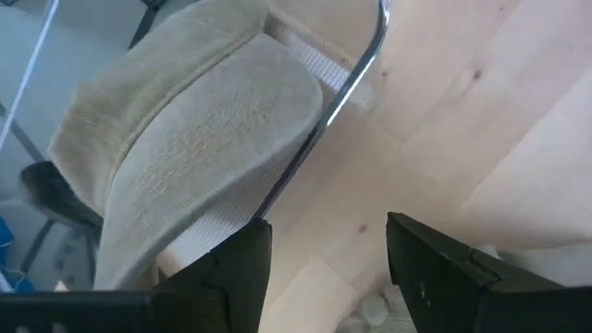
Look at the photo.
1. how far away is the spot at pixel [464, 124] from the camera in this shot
The camera sees the spot at pixel [464, 124] at a depth of 16.9 centimeters.
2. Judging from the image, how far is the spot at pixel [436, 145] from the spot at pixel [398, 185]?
The real-world distance between the spot at pixel [436, 145] and the spot at pixel [398, 185] is approximately 3.2 centimeters.
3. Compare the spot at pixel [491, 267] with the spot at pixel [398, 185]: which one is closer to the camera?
Measured from the camera, the closer of the spot at pixel [491, 267] and the spot at pixel [398, 185] is the spot at pixel [491, 267].
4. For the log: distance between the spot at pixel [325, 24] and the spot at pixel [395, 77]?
The estimated distance from the spot at pixel [395, 77] to the spot at pixel [325, 24] is 6.0 centimeters.
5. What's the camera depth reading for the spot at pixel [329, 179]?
Along the camera's viewing axis, the spot at pixel [329, 179] is 20.0 centimeters out.
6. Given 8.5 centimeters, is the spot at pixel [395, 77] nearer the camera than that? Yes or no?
no
